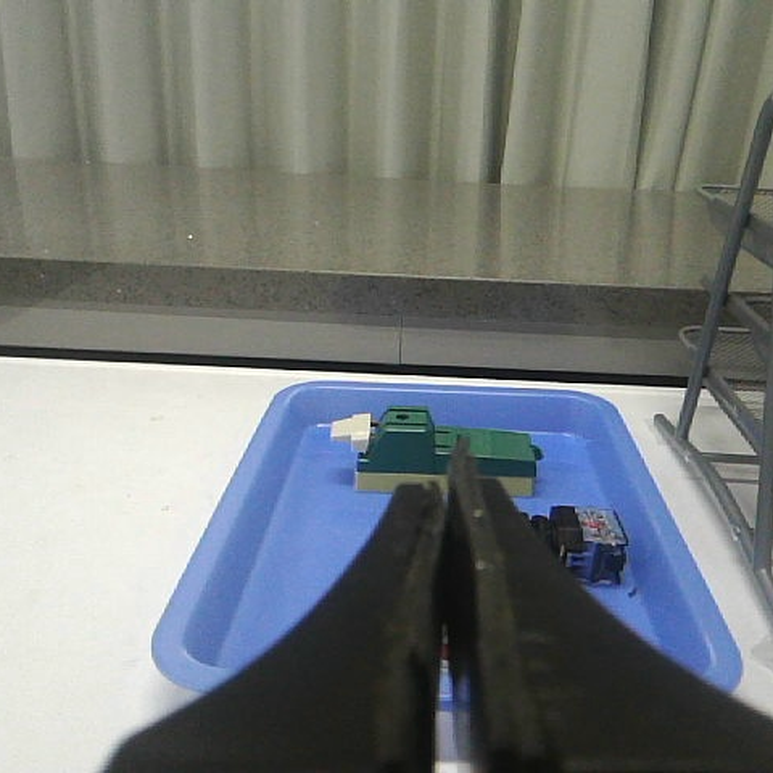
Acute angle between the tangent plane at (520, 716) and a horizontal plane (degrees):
68
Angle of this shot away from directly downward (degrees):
67
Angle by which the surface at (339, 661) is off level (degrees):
15
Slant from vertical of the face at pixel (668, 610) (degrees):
23
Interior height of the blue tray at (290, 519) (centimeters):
3.0
